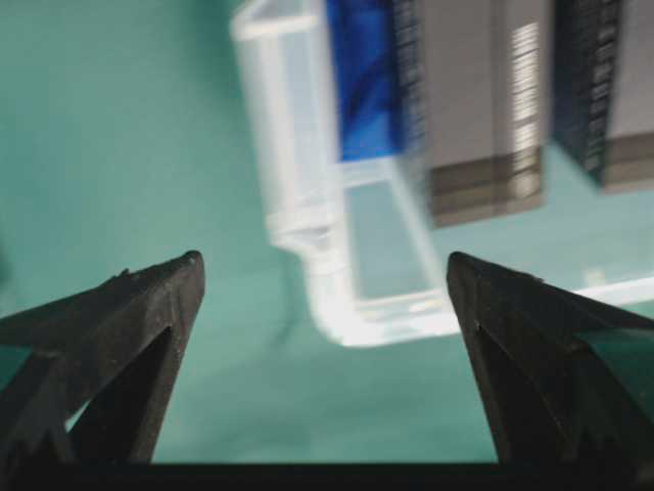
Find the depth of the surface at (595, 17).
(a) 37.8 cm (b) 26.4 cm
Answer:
b
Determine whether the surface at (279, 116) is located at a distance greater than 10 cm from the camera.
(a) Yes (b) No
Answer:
a
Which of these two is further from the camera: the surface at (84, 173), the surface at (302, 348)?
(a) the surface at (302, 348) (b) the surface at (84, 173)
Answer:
a
